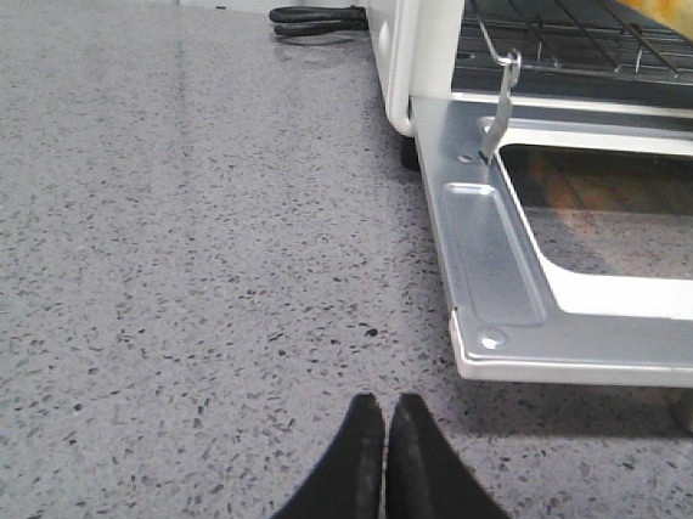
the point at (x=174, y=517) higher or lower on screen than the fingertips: lower
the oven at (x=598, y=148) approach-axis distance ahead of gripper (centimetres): 16.0
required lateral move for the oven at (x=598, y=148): right
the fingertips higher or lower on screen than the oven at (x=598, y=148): lower
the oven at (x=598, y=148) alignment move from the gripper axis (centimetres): 9.2 to the right; 2.9 up
